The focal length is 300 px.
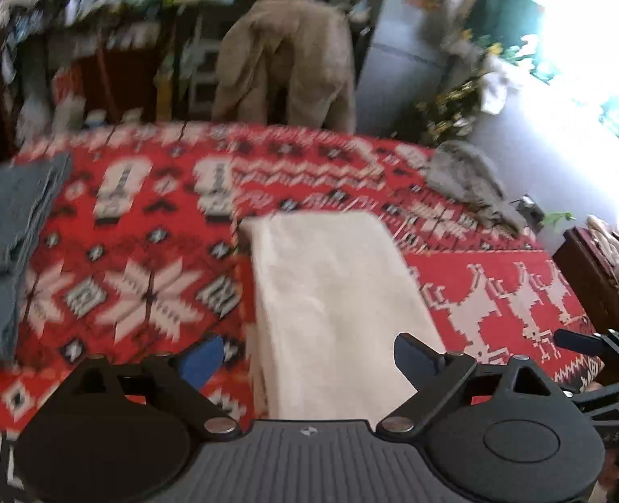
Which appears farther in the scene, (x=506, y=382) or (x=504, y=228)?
(x=504, y=228)

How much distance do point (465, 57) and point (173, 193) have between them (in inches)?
63.88

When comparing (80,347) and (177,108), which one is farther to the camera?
(177,108)

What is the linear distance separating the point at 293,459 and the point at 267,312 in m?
0.154

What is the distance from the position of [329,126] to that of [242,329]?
3.775ft

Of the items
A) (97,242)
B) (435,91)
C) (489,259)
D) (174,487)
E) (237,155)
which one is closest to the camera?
(174,487)

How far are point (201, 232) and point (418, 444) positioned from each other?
0.286m

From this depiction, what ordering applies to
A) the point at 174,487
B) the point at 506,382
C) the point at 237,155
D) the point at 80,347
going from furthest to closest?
1. the point at 237,155
2. the point at 80,347
3. the point at 506,382
4. the point at 174,487

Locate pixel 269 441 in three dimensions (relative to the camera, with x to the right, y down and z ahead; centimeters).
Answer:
(-0.8, 3.8, 5.1)

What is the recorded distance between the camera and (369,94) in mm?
1504

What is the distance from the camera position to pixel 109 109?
126.1 cm

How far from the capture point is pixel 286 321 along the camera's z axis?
198mm

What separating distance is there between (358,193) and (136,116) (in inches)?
61.74

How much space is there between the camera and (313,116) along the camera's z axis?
1.098 m

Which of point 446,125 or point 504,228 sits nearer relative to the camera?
point 504,228

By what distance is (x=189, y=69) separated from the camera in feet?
4.494

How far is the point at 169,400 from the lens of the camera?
6.3cm

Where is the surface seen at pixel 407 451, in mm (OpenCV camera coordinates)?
(19, 39, 48)

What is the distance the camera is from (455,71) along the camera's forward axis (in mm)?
1353

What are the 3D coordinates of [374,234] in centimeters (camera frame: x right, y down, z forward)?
(6.1, -1.6, 28.1)

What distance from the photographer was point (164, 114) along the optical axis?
4.768 ft

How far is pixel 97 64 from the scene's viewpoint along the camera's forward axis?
1087 millimetres

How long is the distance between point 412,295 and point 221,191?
24.7 cm
